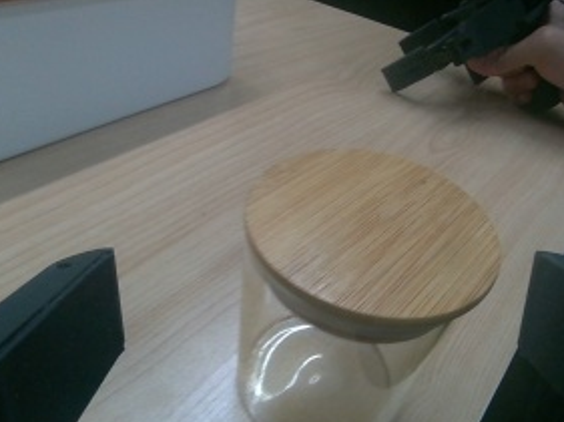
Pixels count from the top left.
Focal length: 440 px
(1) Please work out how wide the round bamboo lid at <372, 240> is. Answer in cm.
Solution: 6.4 cm
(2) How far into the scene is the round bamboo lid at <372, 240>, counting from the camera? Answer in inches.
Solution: 4.3 in
